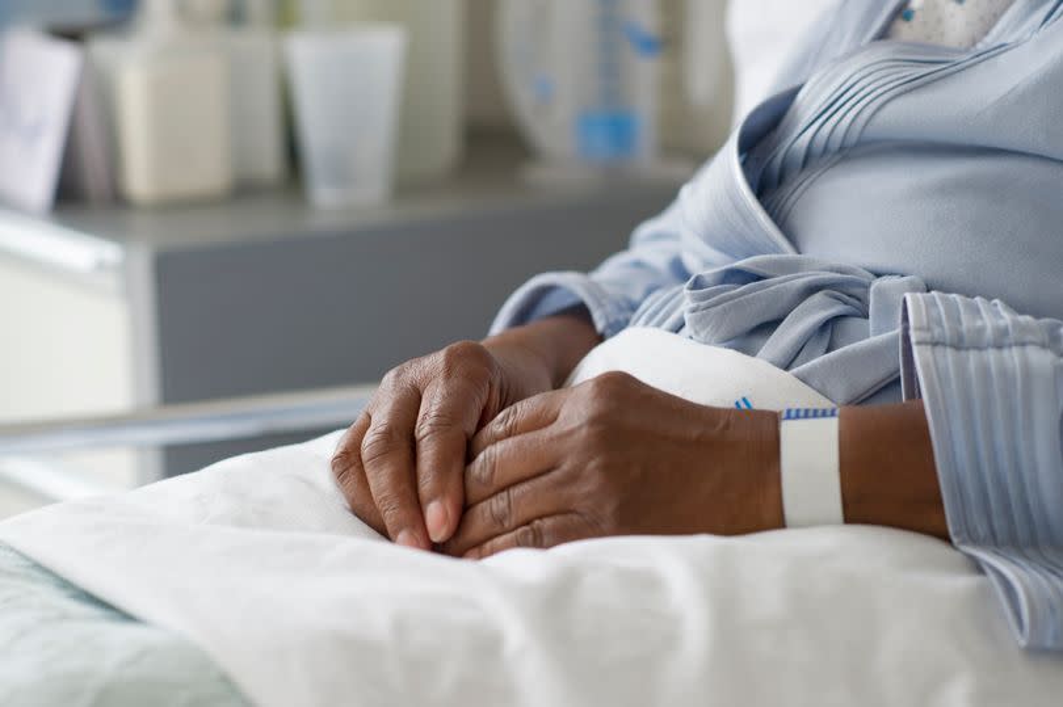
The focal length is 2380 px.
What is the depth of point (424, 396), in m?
1.196
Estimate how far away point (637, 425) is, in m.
1.094
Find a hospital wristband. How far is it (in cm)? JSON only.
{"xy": [810, 467], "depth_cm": 107.9}
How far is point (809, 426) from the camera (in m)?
1.089
